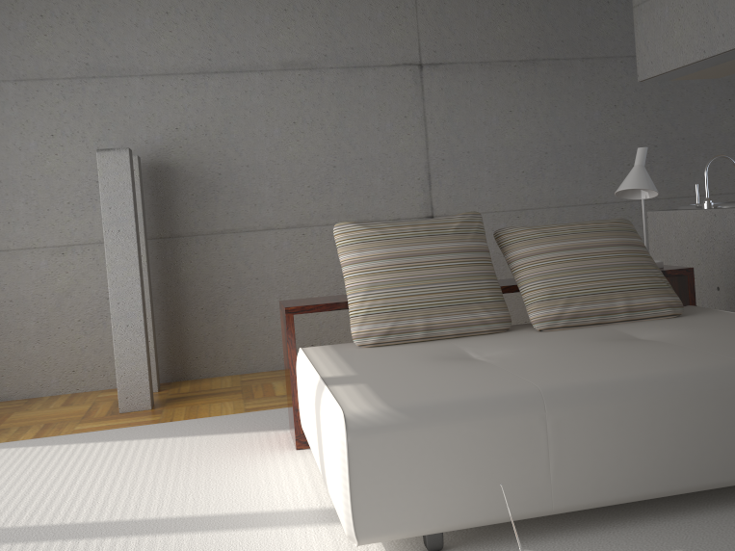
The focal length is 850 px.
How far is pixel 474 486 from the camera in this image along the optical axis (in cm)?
279

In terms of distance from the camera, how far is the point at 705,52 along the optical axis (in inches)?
206

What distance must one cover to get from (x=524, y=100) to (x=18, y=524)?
4.93 meters

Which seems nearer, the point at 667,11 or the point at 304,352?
the point at 304,352

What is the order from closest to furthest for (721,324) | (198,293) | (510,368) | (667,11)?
(510,368)
(721,324)
(667,11)
(198,293)

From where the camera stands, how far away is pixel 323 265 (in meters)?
6.69

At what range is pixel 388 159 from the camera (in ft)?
22.1

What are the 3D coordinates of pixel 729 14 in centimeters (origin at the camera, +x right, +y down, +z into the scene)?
(216, -156, 494)

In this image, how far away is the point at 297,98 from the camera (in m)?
6.58

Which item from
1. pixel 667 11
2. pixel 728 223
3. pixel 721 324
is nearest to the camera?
pixel 721 324

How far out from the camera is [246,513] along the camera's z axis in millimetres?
3436

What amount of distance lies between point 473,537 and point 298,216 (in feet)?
13.2

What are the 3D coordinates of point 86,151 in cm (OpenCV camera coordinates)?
(-207, -91, 634)

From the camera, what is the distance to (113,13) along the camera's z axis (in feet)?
20.7

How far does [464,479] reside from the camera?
110 inches

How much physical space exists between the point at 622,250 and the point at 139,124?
380cm

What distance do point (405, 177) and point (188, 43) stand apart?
194 cm

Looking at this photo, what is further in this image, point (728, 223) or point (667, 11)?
point (667, 11)

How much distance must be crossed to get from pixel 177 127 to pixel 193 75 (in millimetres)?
411

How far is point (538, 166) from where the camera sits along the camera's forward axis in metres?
6.94

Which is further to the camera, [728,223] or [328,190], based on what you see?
[328,190]

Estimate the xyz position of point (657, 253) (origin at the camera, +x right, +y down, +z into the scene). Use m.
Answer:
(2.10, -0.16, 6.08)

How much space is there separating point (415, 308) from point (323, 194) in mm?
2795
